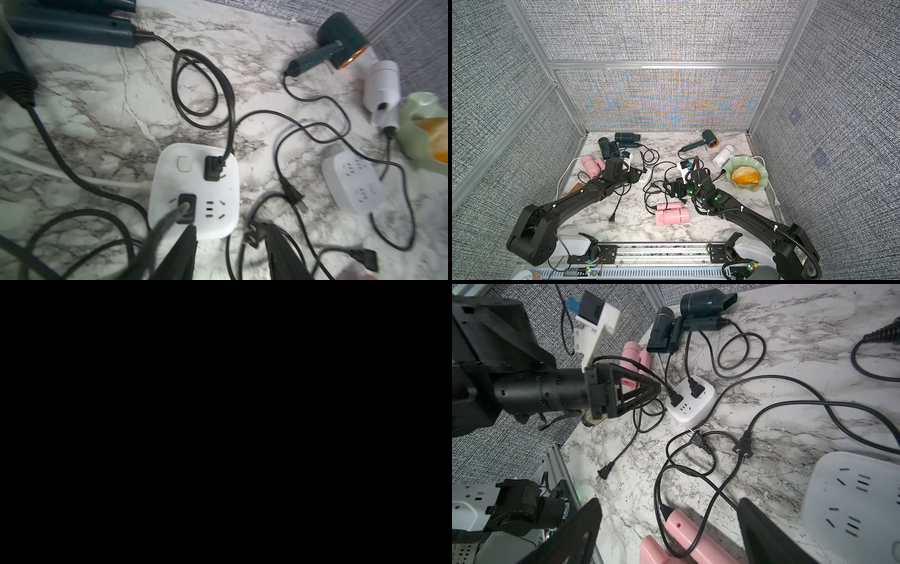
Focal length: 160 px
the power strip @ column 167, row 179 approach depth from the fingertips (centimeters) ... 4.7
